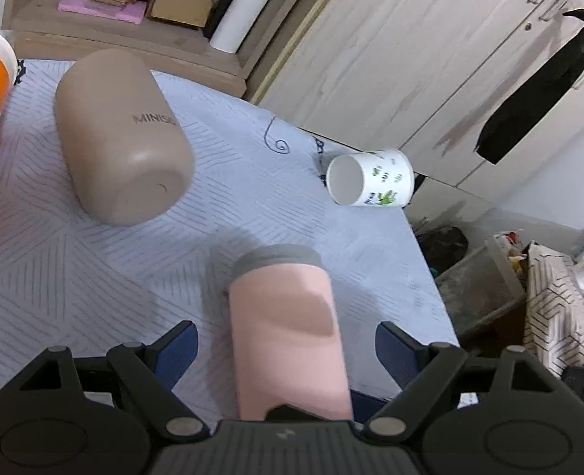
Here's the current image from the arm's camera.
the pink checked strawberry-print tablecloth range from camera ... no pink checked strawberry-print tablecloth in view
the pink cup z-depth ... 167 mm
